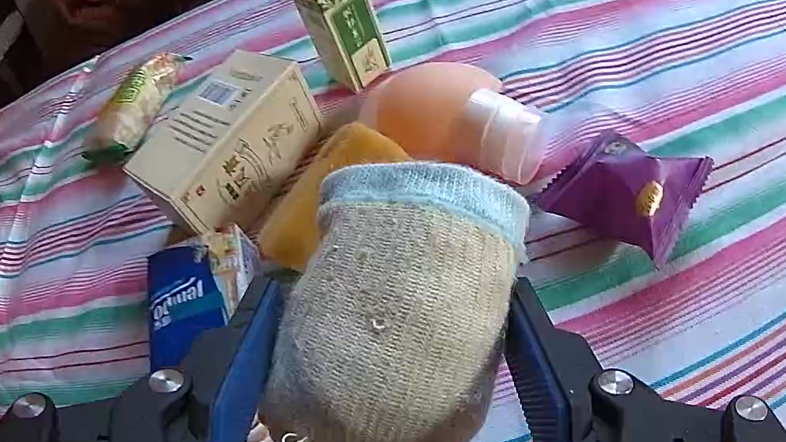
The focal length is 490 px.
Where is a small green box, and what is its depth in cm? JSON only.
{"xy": [348, 25], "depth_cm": 26.2}
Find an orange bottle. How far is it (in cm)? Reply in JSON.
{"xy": [438, 113], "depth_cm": 21.9}
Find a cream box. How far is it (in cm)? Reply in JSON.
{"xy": [233, 151], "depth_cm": 22.4}
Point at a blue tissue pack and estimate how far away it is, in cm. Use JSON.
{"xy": [191, 294], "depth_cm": 19.3}
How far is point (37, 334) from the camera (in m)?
0.228
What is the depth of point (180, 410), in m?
0.068
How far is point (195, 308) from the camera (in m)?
0.187
